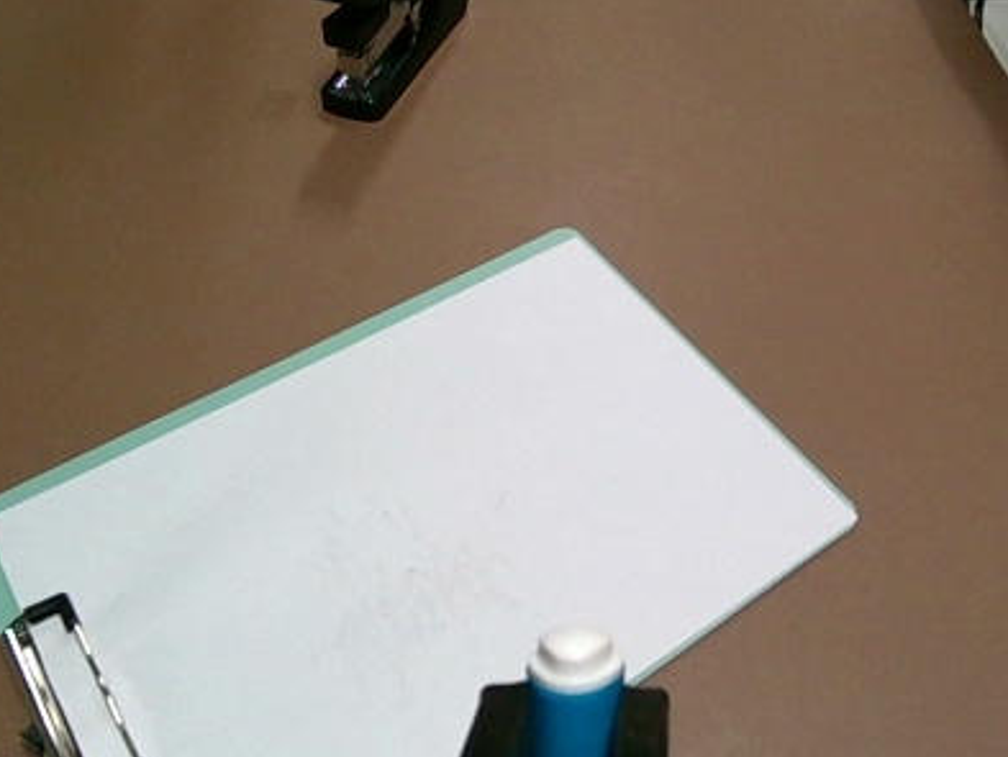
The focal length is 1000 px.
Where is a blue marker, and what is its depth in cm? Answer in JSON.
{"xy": [578, 663], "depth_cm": 14.6}
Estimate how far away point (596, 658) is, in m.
0.148
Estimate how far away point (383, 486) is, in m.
0.424
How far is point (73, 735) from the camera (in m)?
0.350
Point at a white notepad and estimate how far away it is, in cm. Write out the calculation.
Pixel: (334, 547)
Opposite edges: (114, 693), (742, 396)
Apparent size = √((742 - 114)² + (693 - 396)²) = 695 px
Actual size ≈ 28.3 cm
Depth = focal length × actual size / apparent size = 1000 × 28.3 / 695 = 40.7 cm
